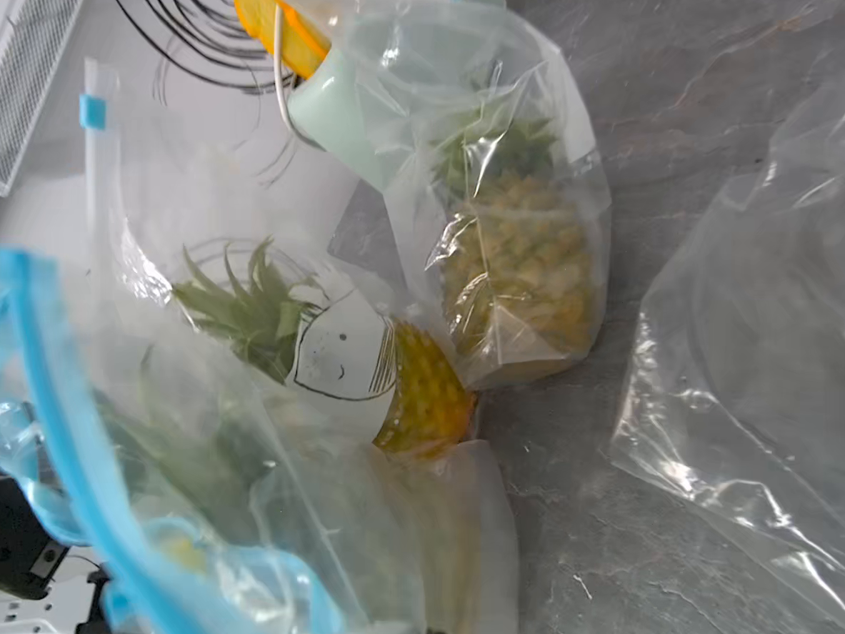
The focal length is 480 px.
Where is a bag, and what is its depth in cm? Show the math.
Position in the image: (469, 101)
Opposite edges: (387, 177), (576, 89)
Apparent span = √((576 - 387)² + (177 - 89)²) = 208 px
True span ≈ 13.6 cm
Depth = focal length · true span / apparent span = 480 · 13.6 / 208 = 31.4 cm
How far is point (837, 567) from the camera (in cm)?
20.3
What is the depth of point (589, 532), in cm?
28.6
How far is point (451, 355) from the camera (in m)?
0.315
